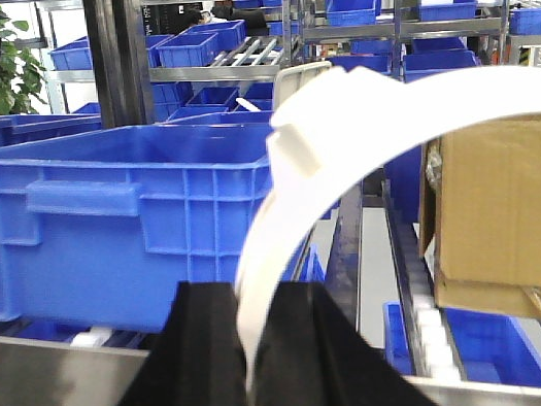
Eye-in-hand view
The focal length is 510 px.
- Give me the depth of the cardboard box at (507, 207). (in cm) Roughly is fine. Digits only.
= 49
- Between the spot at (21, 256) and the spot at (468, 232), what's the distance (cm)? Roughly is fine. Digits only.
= 43
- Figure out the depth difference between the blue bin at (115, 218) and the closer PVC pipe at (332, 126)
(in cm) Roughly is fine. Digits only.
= 35
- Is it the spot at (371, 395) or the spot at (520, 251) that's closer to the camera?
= spot at (371, 395)
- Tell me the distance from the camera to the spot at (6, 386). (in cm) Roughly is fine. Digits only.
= 49
